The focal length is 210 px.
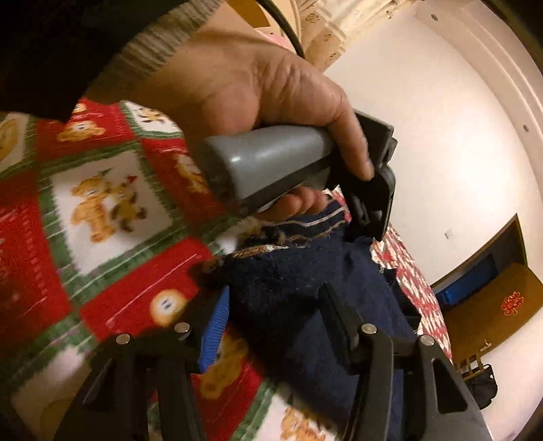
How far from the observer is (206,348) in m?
0.069

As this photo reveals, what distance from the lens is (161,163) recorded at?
0.469 feet

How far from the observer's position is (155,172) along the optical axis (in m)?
0.134

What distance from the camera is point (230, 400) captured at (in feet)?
0.260

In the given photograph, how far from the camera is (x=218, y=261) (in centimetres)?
12.6

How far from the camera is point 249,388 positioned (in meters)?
0.090

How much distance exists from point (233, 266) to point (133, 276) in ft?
0.199

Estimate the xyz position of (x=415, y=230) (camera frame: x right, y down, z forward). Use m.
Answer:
(1.413, -0.032, 1.736)

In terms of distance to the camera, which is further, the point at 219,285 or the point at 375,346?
the point at 219,285

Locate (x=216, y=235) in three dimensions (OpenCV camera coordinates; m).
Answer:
(-0.041, 0.001, 0.144)

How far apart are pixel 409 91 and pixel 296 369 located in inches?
84.54

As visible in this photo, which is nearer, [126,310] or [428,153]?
[126,310]

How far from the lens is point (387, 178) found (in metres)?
0.120

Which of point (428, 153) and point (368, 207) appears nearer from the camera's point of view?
point (368, 207)

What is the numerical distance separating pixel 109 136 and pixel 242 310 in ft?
0.546

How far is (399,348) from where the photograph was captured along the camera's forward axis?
2.52 inches

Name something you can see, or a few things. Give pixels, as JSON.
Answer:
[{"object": "sweater", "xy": [288, 281]}]

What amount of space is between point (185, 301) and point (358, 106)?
1939mm
